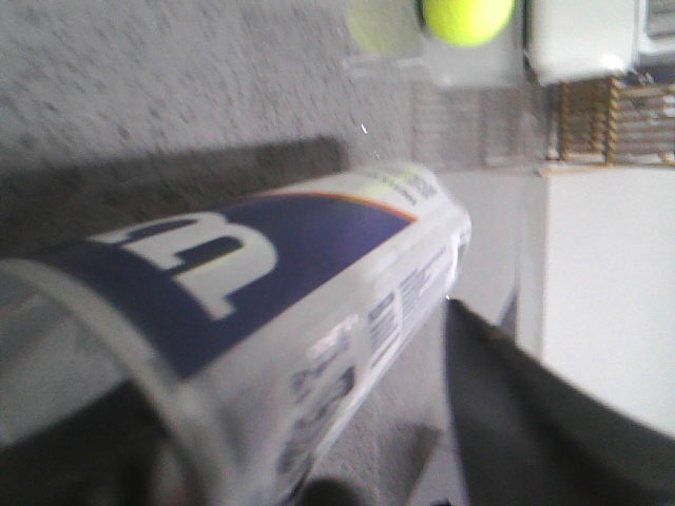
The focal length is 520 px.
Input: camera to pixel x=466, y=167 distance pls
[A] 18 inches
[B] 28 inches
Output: [A] 18 inches
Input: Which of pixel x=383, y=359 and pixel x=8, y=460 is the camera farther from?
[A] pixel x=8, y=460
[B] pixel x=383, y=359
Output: [B] pixel x=383, y=359
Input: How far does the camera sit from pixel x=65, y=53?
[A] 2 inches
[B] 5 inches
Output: [B] 5 inches
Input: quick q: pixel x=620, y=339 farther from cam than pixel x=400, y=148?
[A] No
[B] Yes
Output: [B] Yes
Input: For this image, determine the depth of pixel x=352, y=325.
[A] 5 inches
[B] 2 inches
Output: [A] 5 inches
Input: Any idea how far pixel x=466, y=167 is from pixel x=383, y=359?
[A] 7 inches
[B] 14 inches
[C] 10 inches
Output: [B] 14 inches
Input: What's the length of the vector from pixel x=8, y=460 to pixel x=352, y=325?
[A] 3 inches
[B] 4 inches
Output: [A] 3 inches
